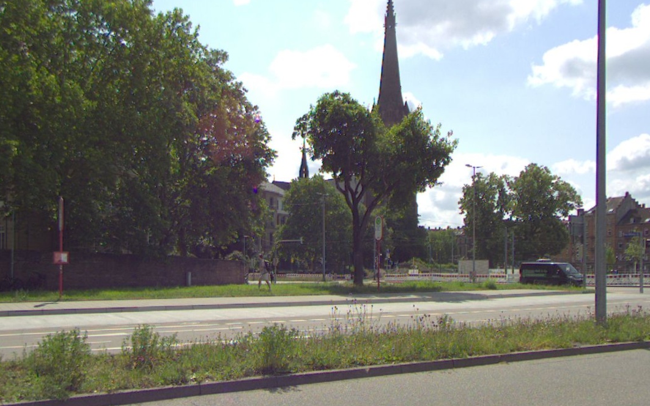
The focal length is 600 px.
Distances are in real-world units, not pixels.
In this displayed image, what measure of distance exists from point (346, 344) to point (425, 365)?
43.4 inches

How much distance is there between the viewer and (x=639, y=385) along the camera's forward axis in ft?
25.3

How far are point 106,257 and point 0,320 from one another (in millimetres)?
24471

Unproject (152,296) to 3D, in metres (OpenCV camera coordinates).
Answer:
(-6.45, 3.31, 21.73)

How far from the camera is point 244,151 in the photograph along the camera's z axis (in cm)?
4807

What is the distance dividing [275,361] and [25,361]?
2958 mm

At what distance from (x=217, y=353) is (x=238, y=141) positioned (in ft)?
130

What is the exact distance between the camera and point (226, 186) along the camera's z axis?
45.2 m

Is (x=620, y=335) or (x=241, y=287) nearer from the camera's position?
(x=620, y=335)

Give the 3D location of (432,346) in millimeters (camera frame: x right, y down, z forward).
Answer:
(1566, 2054, 9020)

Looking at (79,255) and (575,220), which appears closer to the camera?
(79,255)

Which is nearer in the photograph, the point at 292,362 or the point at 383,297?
the point at 292,362

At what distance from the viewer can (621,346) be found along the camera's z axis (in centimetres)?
1091

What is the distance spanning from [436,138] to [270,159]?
1563cm

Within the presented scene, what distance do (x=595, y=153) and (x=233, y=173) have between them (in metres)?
35.4

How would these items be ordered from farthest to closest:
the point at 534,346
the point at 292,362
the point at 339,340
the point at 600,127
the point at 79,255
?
the point at 79,255
the point at 600,127
the point at 534,346
the point at 339,340
the point at 292,362

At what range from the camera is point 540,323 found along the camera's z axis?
12304mm

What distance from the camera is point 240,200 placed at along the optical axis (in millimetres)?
44468

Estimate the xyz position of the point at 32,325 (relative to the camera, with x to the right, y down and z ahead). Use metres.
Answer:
(-7.25, 2.87, 13.97)

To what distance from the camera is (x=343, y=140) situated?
113 feet

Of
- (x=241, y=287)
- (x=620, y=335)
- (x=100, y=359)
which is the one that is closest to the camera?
(x=100, y=359)

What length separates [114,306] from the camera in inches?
743

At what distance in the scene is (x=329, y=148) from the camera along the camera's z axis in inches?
1353
